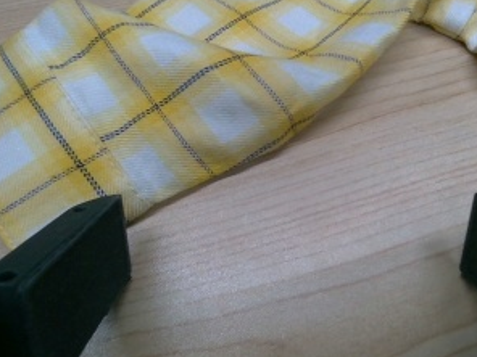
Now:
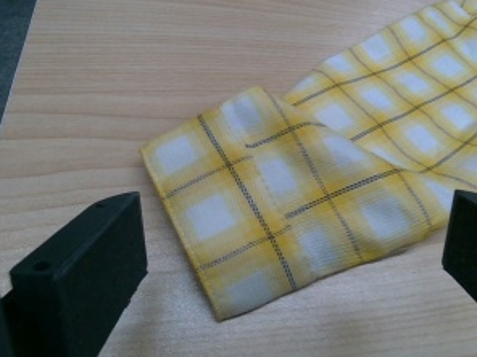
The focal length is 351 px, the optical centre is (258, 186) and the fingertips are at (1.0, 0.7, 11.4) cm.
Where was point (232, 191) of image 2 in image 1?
[31, 122]
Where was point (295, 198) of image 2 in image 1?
[116, 116]
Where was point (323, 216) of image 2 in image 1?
[150, 130]
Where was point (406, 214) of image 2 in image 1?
[253, 106]
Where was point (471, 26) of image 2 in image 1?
out of view
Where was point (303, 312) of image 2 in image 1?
[140, 247]
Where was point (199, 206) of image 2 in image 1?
out of view
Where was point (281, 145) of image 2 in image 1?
[94, 58]
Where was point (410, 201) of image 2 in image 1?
[256, 90]
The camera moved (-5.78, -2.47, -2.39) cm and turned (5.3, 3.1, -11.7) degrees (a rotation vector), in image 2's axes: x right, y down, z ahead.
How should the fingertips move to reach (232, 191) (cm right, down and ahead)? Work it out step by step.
Same point in image 1: (31, 122)
Lens distortion: small
Without the rotation = (31, 122) rotated by (-5.3, -3.1, 11.7) degrees = (23, 106)
Disparity in x = 23 - 232 = -209 px
Pixels from centre = 23 - 258 = -235 px
Depth = (focal length * move right - pixels from centre * move ahead) / disparity = (351 * (-5.78) - (-235) * (-2.39)) / (-209) = (-2028.78 - 561.65) / (-209) = -2590.43 / (-209) = 12.4 cm
Right of the camera = (x - centre x) * depth / focal length = (232 - 258) * 12.4 / 351 = -0.9 cm
Down from the camera = (y - centre y) * depth / focal length = (191 - 186) * 12.4 / 351 = 0.2 cm
From the fingertips = (right, down, depth) - fingertips = (-0.9, 0.2, 12.4) - (1.0, 0.7, 11.4) = (-1.9, -0.5, 1.0) cm
Between the fingers? maybe
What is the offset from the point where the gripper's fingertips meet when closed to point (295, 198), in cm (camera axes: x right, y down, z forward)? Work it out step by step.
Same point in image 1: (116, 116)
Lens distortion: small
Without the rotation = (116, 116) rotated by (-5.3, -3.1, 11.7) degrees = (110, 119)
Disparity in x = 110 - 295 = -185 px
Pixels from centre = 110 - 258 = -148 px
Depth = (focal length * move right - pixels from centre * move ahead) / disparity = (351 * (-5.78) - (-148) * (-2.39)) / (-185) = (-2028.78 - 353.72) / (-185) = -2382.5 / (-185) = 12.9 cm
Right of the camera = (x - centre x) * depth / focal length = (295 - 258) * 12.9 / 351 = 1.4 cm
Down from the camera = (y - centre y) * depth / focal length = (198 - 186) * 12.9 / 351 = 0.4 cm
From the fingertips = (right, down, depth) - fingertips = (1.4, 0.4, 12.9) - (1.0, 0.7, 11.4) = (0.4, -0.3, 1.5) cm
Between the fingers? no
